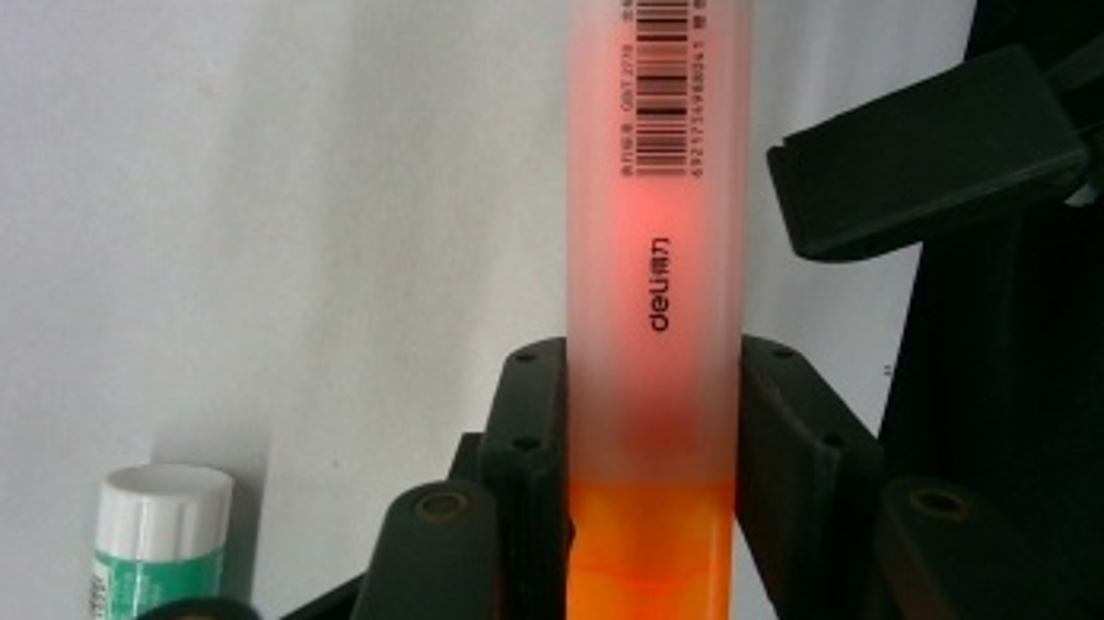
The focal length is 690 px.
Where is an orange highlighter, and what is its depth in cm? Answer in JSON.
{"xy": [660, 36], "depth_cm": 7.3}
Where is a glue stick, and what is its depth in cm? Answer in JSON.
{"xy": [163, 516], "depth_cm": 14.1}
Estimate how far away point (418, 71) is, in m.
0.163
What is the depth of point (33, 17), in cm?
14.9
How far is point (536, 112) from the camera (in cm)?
16.9
